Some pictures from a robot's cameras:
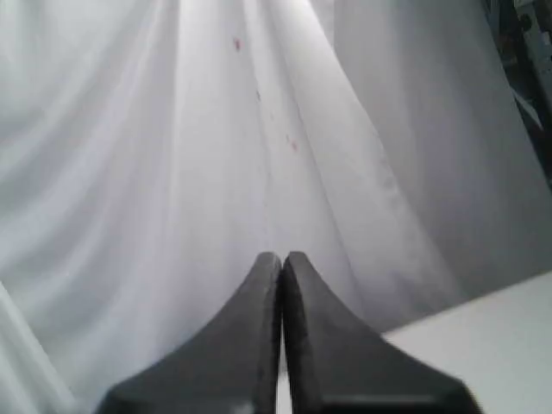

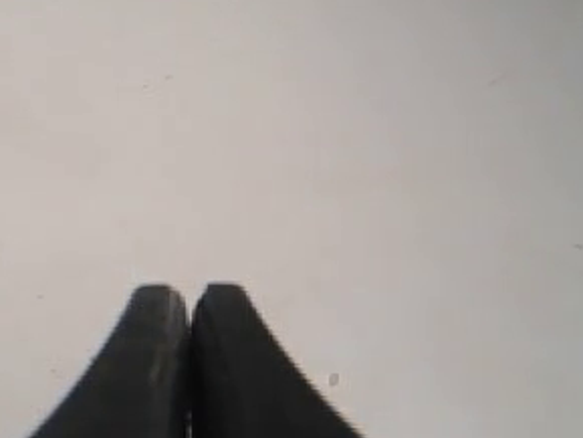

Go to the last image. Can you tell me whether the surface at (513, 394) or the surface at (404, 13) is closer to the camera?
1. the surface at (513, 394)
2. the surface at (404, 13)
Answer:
1.
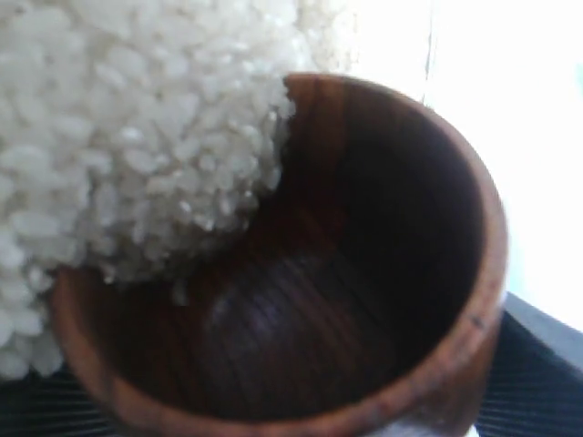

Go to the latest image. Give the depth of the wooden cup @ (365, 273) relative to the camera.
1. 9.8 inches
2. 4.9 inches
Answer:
2.
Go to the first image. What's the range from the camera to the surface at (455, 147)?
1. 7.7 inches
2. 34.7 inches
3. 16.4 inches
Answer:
2.
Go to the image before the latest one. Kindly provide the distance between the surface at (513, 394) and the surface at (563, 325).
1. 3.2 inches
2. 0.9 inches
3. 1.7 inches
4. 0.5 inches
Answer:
3.
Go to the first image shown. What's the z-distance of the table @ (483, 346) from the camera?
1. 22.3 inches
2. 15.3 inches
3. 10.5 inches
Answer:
1.
